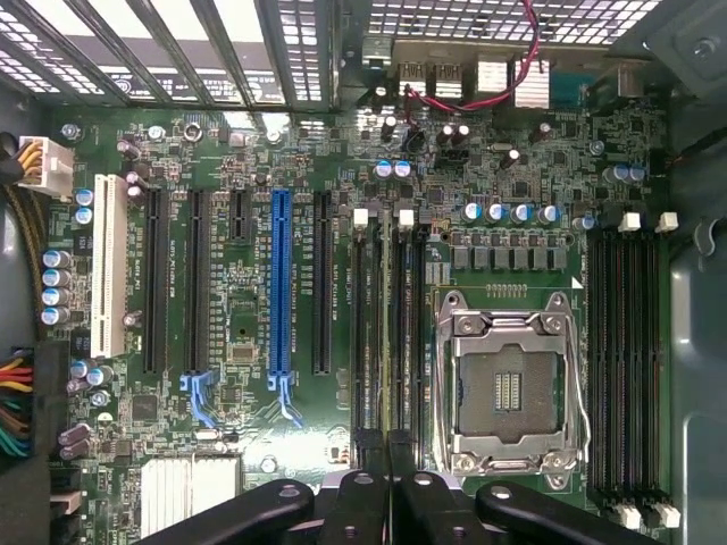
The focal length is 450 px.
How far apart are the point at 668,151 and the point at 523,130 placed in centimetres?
8.2

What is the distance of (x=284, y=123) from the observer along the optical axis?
232mm

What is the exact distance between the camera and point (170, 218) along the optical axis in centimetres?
22.6

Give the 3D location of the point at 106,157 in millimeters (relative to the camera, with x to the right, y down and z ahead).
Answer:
(-130, -61, 225)

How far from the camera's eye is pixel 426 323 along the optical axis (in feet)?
0.762

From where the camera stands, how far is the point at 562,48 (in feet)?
0.672

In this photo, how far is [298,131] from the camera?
23.2cm

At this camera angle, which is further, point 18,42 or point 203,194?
point 203,194

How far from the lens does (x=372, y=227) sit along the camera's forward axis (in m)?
0.230

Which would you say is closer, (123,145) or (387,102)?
(123,145)

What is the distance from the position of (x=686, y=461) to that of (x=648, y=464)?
1.9 cm

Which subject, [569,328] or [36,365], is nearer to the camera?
[36,365]

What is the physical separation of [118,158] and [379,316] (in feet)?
0.510

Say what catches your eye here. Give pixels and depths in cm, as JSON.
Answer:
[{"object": "thin green ram stick", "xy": [390, 341], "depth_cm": 23.0}]

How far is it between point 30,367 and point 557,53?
281 millimetres

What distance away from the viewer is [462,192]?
0.776 ft

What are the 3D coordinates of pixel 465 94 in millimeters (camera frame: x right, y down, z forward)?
(52, -93, 226)

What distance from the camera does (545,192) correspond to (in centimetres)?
23.9
